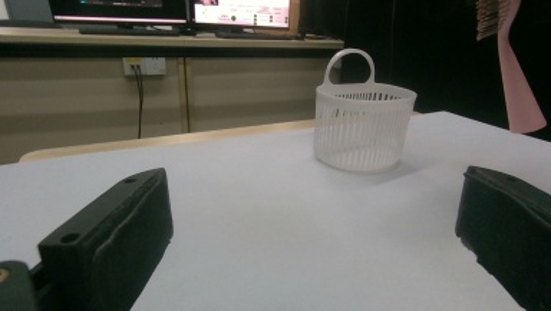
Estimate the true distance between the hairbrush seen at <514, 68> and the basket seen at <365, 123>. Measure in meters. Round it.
It's about 0.15 m.
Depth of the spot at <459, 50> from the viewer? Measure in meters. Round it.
I'd estimate 1.03 m.
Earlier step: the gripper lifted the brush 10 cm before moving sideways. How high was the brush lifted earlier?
The brush was lifted 10 cm.
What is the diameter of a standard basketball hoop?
A standard basketball hoop is about 46 cm (18 inches) in diameter.
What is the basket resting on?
A white tabletop
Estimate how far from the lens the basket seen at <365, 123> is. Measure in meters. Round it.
0.36 m or so.
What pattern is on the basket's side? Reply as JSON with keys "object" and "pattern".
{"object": "basket", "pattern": "vertical slots"}
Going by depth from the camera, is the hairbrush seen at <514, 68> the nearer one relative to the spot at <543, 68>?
Yes
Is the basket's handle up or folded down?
The basket's handle is up.
